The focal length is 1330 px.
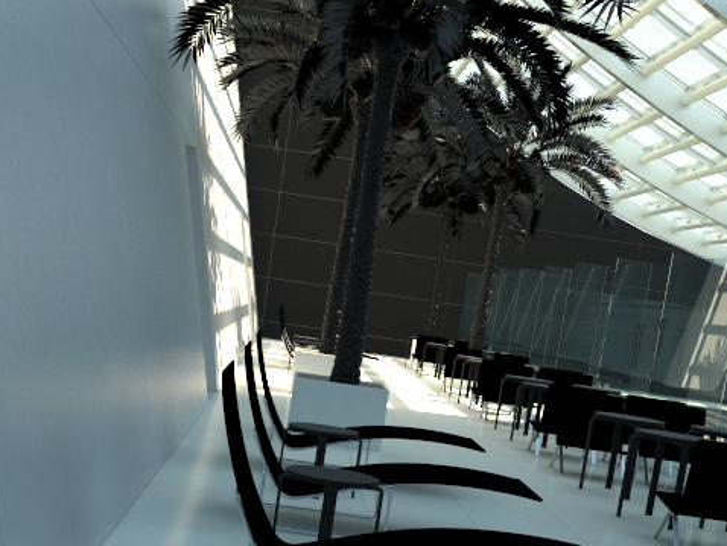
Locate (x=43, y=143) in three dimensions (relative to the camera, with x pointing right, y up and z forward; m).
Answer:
(-1.58, 0.63, 6.66)

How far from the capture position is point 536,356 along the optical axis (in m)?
25.3

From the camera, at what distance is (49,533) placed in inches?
228

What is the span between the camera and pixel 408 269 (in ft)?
128

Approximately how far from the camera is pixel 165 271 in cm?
1224

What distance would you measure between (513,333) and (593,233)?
1205 centimetres

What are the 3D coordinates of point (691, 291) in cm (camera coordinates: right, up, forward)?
(407, -25, 1681)

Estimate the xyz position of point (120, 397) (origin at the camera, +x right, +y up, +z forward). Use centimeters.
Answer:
(-157, -80, 851)

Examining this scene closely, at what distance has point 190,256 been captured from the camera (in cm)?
1549

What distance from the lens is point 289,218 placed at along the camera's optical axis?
39.0 metres

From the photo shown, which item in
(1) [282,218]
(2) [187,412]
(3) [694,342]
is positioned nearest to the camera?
(2) [187,412]

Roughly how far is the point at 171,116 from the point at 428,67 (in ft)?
10.7

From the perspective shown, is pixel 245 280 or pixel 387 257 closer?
pixel 245 280

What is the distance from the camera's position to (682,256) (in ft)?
55.2

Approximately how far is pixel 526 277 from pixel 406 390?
16.1 ft

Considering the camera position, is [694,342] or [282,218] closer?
[694,342]

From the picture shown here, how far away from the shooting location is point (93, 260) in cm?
792

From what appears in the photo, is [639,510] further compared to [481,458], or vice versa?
[481,458]

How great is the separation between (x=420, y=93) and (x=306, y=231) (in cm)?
1907

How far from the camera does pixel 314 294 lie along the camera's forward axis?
39.0m

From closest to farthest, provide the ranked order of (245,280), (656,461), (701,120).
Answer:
(656,461)
(701,120)
(245,280)

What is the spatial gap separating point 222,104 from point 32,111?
21.2 meters

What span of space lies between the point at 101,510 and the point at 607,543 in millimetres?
4258
